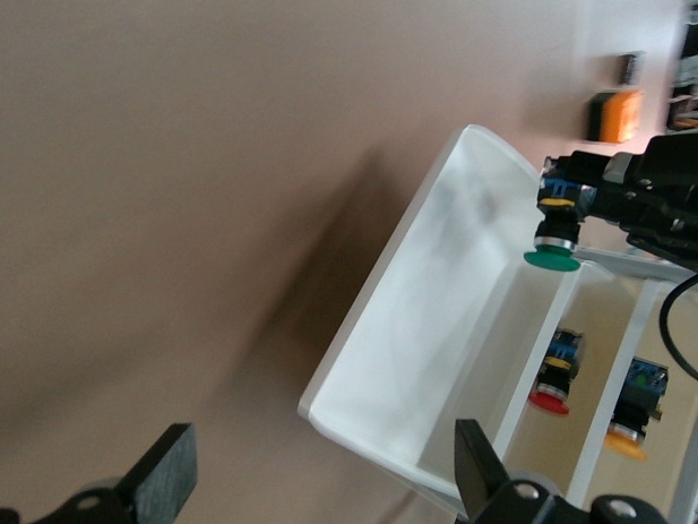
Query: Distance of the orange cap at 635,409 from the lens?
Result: 0.367 metres
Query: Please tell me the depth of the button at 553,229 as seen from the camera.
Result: 0.359 metres
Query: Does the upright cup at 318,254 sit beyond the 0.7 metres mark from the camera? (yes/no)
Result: No upright cup visible
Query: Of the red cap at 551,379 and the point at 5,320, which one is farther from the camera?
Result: The red cap at 551,379
